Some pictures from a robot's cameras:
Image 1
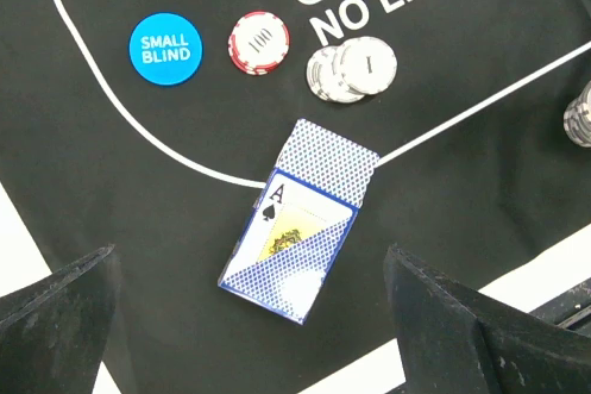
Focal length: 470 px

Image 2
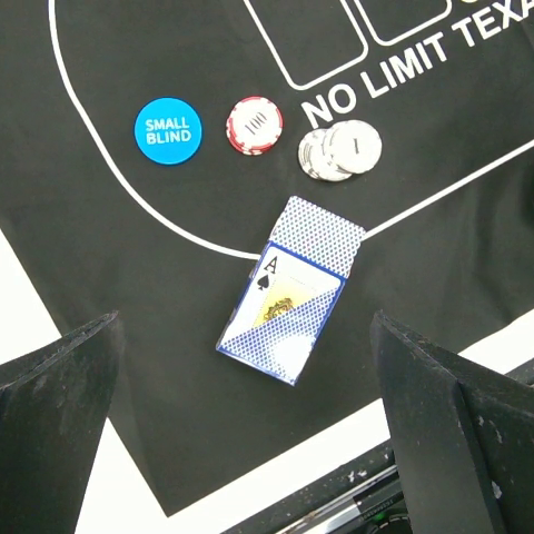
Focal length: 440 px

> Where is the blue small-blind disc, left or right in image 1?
left
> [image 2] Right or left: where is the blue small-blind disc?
left
